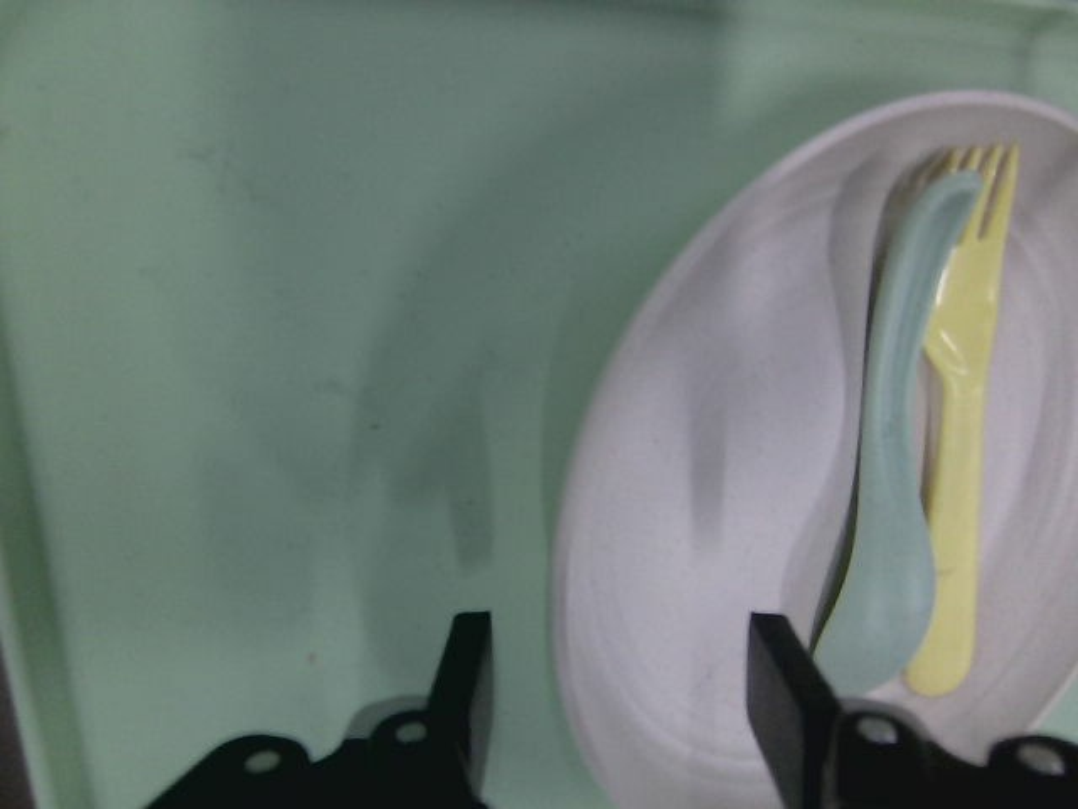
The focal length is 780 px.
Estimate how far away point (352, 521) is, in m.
0.153
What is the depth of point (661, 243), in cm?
16.5
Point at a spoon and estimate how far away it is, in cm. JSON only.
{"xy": [878, 624], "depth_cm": 21.6}
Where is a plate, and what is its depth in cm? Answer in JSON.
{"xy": [709, 487], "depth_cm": 18.5}
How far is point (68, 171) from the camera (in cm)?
12.1
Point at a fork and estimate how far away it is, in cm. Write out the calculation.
Pixel: (960, 332)
Edge pixels: (931, 695), (980, 146)
Apparent size = √((980 - 931)² + (695 - 146)²) = 551 px
True size ≈ 15.3 cm
Depth = focal length · true size / apparent size = 780 · 15.3 / 551 = 21.7 cm
